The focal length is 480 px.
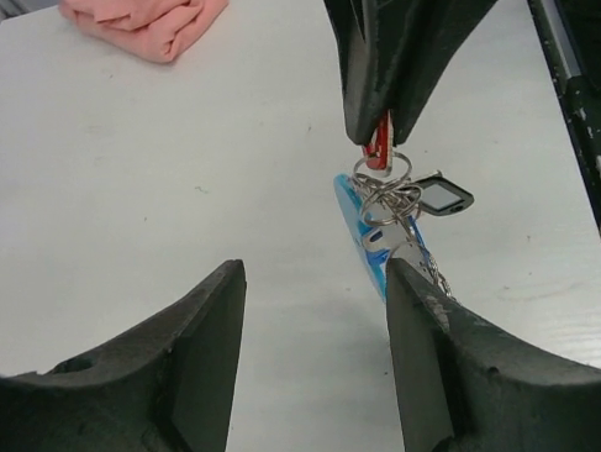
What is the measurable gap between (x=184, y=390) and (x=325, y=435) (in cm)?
25.3

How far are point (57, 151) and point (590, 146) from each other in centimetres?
51.6

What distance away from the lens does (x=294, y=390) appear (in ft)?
1.080

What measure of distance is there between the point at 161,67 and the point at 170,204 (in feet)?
0.637

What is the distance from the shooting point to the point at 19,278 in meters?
0.461

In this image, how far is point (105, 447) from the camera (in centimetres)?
5.6

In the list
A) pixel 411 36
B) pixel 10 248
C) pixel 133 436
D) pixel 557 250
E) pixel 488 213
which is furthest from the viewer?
pixel 10 248

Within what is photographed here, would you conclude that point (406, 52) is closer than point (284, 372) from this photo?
Yes

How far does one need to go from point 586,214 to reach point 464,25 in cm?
27.6

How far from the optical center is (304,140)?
1.406ft

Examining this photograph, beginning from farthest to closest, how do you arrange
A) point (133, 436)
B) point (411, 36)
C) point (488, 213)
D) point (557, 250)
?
point (488, 213) > point (557, 250) > point (411, 36) > point (133, 436)

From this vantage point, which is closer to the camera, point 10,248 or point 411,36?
point 411,36

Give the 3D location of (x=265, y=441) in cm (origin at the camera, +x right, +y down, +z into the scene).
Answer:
(-2.2, 14.0, 32.0)

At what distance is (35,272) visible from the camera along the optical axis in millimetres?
458

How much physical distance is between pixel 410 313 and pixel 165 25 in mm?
511

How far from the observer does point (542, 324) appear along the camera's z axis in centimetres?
29.7

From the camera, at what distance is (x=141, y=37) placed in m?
0.539

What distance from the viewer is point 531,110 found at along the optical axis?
0.370m

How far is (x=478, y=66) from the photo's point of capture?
1.334 ft

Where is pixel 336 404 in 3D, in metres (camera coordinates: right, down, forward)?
(0.024, 0.116, 0.316)

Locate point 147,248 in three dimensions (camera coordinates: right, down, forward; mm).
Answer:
(-133, 20, 427)

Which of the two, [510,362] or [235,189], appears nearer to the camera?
[510,362]

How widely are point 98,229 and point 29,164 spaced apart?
0.153m
